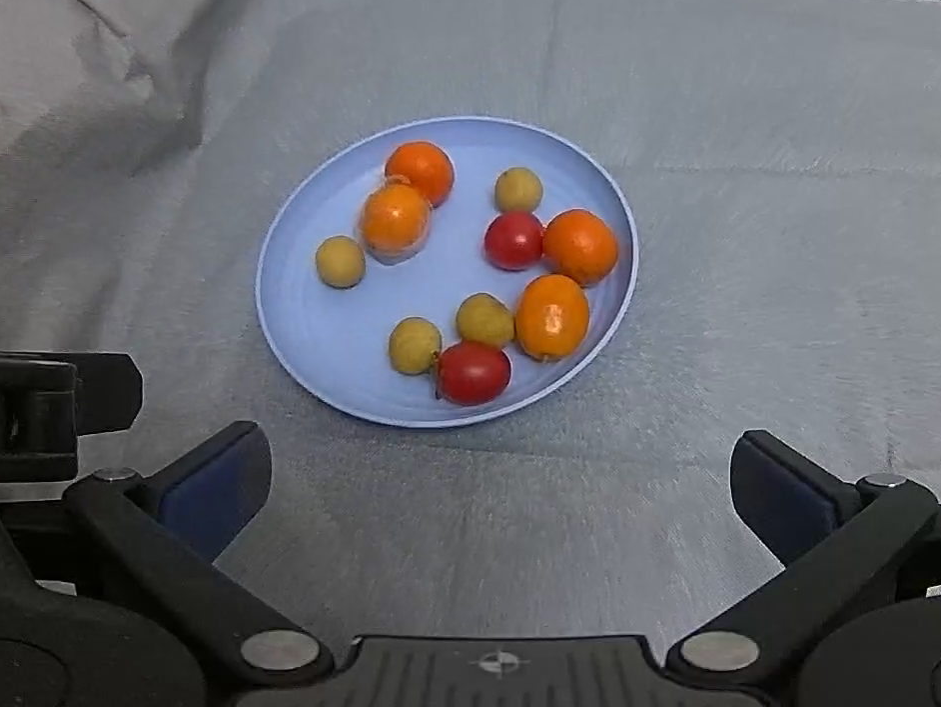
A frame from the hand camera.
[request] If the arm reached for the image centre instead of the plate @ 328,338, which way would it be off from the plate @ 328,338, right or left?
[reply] Right.
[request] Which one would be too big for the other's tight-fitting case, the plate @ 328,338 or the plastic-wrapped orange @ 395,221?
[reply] The plate.
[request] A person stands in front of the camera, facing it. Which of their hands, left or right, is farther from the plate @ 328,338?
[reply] Left.
